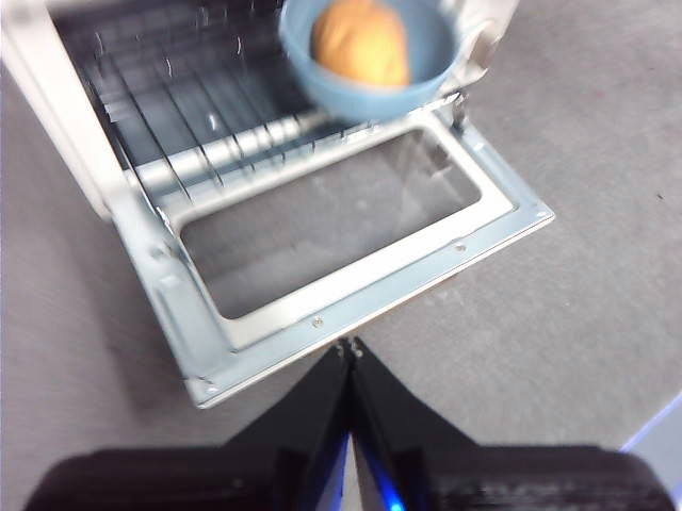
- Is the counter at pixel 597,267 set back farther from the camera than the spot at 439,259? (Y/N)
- Y.
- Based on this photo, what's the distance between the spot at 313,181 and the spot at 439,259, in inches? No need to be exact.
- 6 in.
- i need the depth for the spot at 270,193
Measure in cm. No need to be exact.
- 42 cm.
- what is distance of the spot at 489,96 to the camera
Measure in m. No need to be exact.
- 0.50 m.
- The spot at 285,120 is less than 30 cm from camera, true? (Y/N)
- N.
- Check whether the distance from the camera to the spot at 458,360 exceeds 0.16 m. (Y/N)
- Y.
